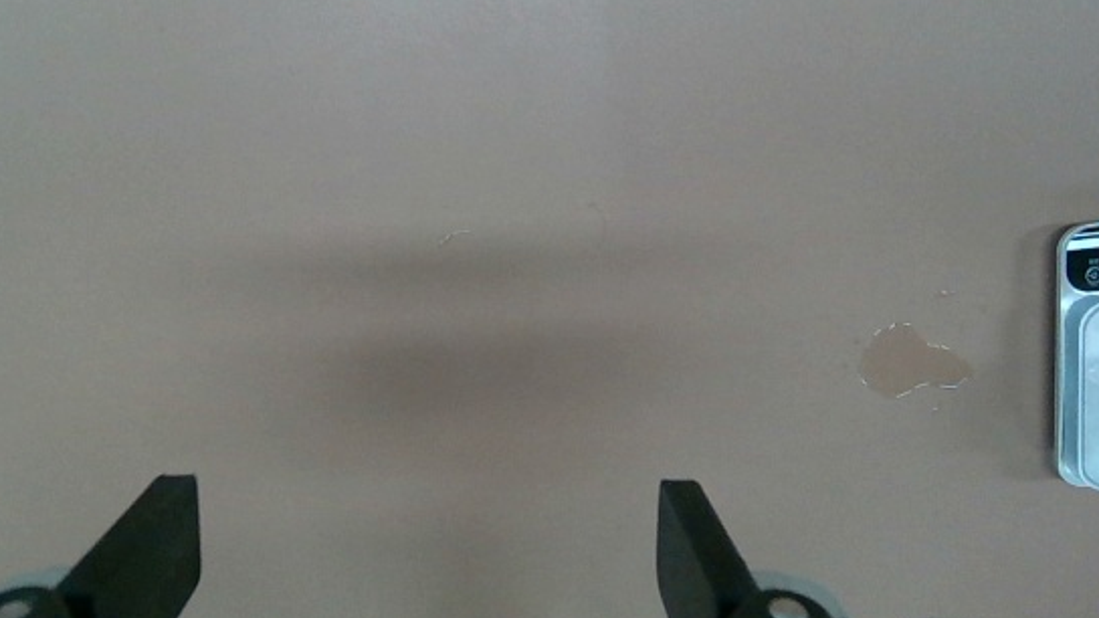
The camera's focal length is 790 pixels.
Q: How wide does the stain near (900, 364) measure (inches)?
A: roughly 1.8 inches
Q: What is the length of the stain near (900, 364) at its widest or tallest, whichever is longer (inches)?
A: roughly 2.7 inches
